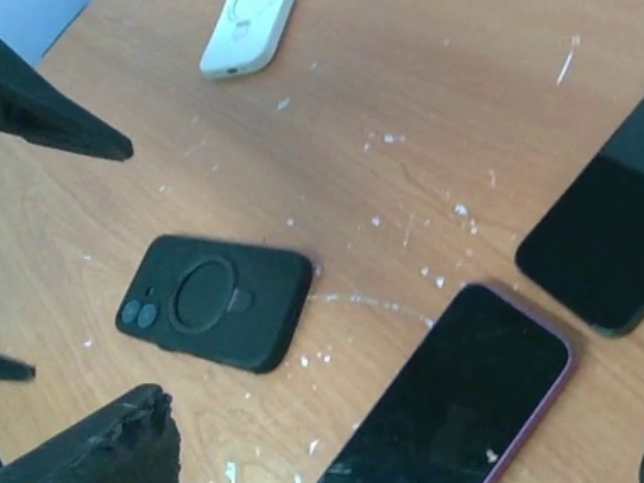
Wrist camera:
### checking depth order, point 158,419 or point 350,139 nearer the camera?
[A] point 158,419
[B] point 350,139
[A]

### What's the depth of point 183,396 in this frame?
[A] 43 cm
[B] 226 cm
[C] 130 cm
[D] 75 cm
[A]

### distance from camera to point 29,90?
[A] 48 cm
[B] 26 cm
[B]

